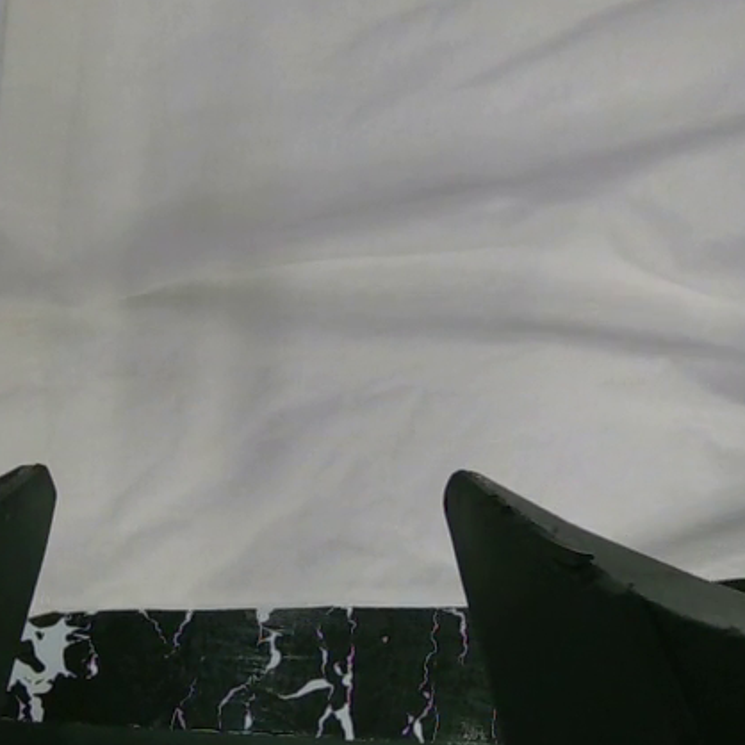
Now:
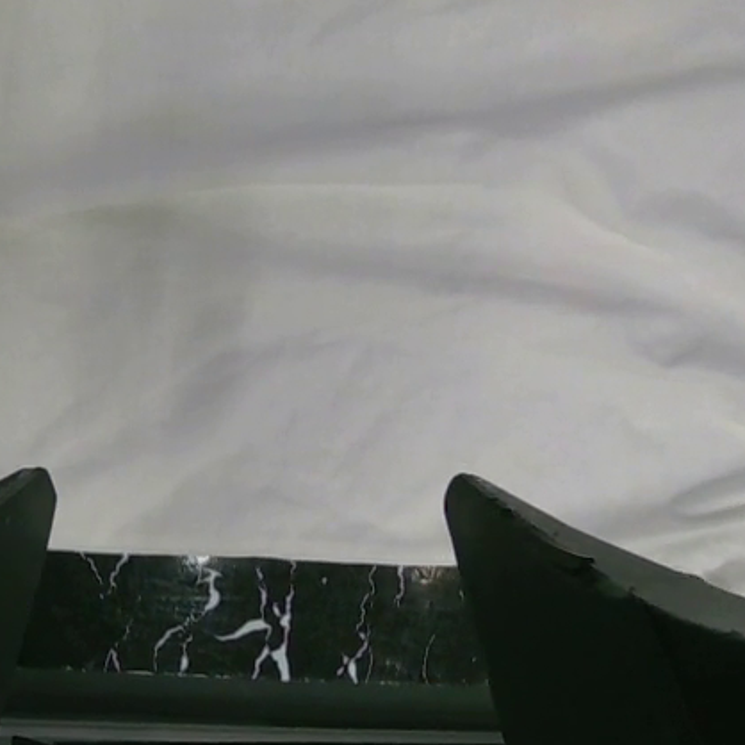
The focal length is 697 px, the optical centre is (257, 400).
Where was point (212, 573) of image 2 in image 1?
[273, 632]
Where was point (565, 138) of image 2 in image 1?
[610, 193]
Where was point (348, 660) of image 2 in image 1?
[413, 719]
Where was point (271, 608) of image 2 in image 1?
[333, 667]
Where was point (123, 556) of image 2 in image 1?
[187, 614]
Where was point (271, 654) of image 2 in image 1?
[335, 714]
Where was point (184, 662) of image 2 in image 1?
[248, 720]
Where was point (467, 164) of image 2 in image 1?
[510, 226]
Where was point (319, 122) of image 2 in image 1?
[360, 196]
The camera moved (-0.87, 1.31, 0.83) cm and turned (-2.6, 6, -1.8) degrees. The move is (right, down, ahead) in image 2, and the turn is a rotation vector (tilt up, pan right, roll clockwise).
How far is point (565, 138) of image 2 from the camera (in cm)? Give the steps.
In image 1: (610, 193)
Lens distortion: small
Without the rotation = (610, 193) rotated by (2.6, -6, 1.8) degrees = (533, 178)
Shift in y = 178 - 138 = 40 px
Pixels from centre = 178 - 400 = -222 px
Depth = (focal length · move down - pixels from centre · move ahead) / shift = (697 · 1.31 - (-222) · 0.83) / 40 = (913.07 - (-184.26)) / 40 = 1097.33 / 40 = 27.4 cm
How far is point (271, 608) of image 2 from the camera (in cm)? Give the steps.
In image 1: (333, 667)
Lens distortion: small
Without the rotation = (333, 667) rotated by (2.6, -6, 1.8) degrees = (251, 631)
Shift in y = 631 - 608 = 23 px
Pixels from centre = 631 - 400 = 231 px
Depth = (focal length · move down - pixels from centre · move ahead) / shift = (697 · 1.31 - 231 · 0.83) / 23 = (913.07 - 191.73) / 23 = 721.34 / 23 = 31.4 cm
